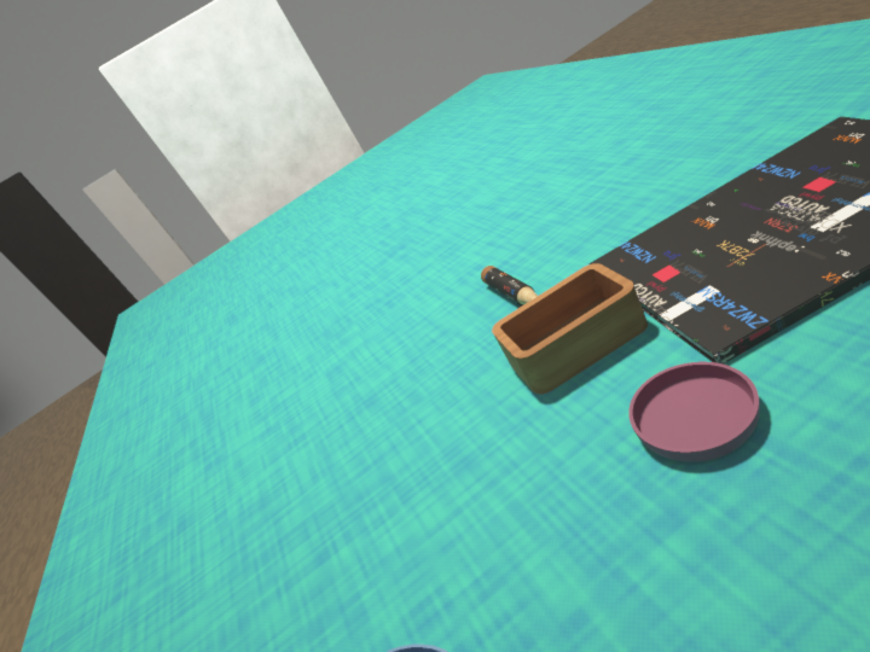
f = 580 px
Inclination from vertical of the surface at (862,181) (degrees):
90 deg
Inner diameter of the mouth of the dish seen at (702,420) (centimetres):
6.1 centimeters
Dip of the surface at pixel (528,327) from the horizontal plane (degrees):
90 deg
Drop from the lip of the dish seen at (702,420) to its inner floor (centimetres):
0.9 centimeters
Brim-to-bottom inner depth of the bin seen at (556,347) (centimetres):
2.7 centimeters
